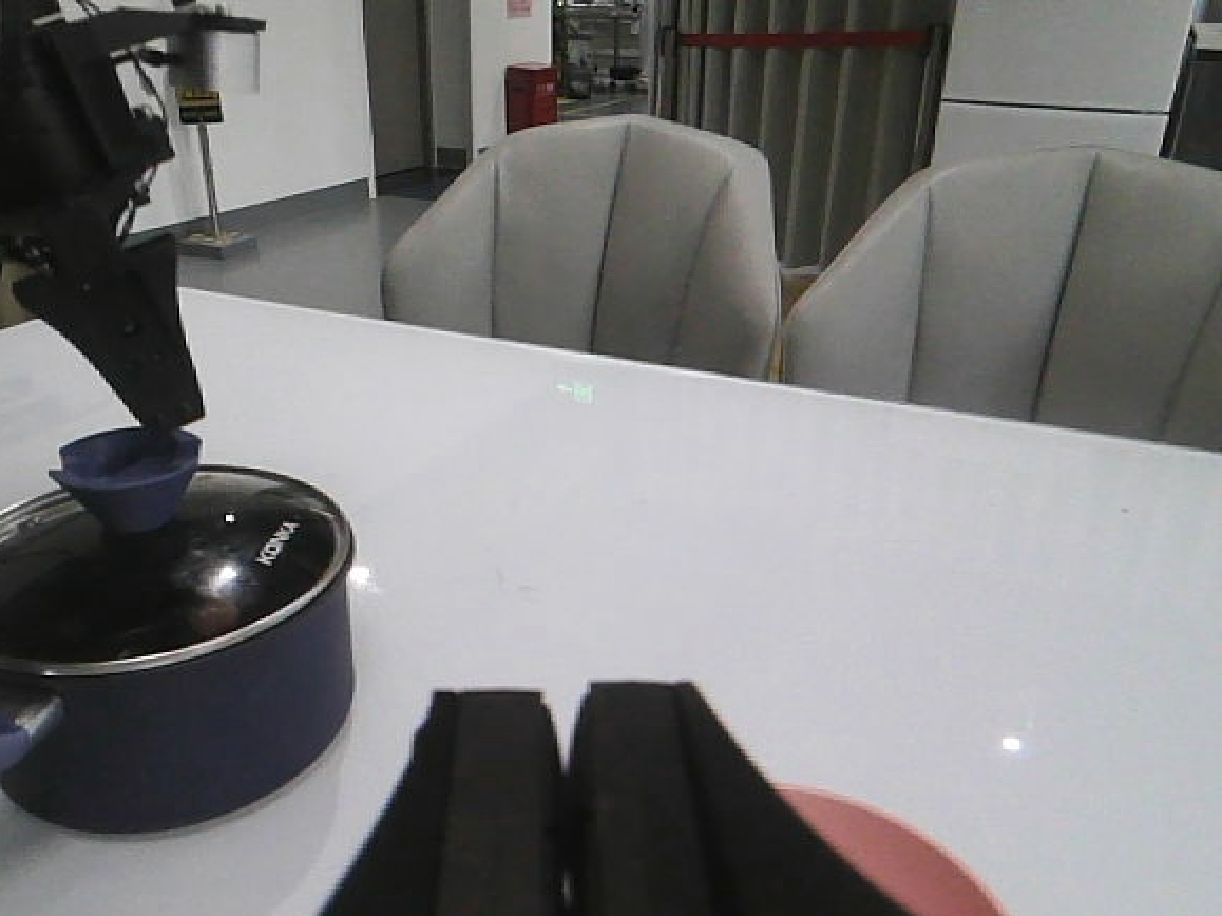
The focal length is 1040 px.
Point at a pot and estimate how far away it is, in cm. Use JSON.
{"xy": [159, 674], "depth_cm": 38.3}
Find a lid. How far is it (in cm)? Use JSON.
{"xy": [47, 592], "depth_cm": 41.3}
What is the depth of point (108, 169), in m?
0.37
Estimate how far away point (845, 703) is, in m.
0.50
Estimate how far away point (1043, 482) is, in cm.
72.7
